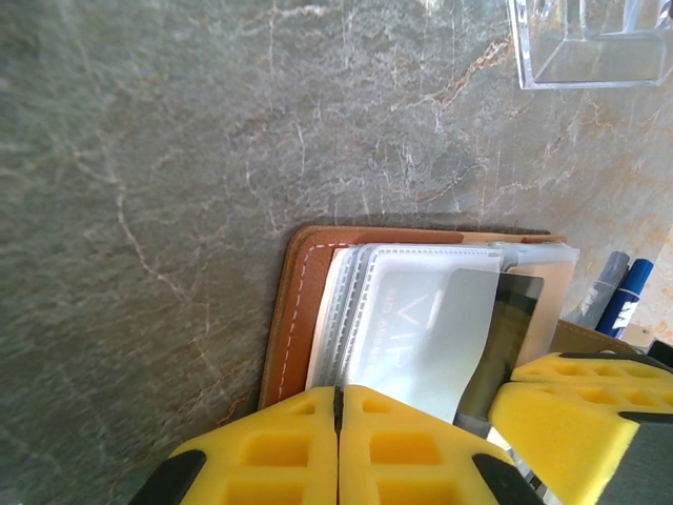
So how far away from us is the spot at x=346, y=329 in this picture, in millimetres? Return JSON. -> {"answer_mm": 88}
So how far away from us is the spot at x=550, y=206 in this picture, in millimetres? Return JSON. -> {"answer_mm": 171}
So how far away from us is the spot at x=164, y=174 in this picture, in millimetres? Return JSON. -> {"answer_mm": 56}
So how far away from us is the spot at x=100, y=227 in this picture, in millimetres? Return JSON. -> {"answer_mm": 53}
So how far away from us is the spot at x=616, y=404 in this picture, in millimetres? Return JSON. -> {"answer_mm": 128}
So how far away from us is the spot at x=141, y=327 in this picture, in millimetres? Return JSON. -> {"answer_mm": 62}
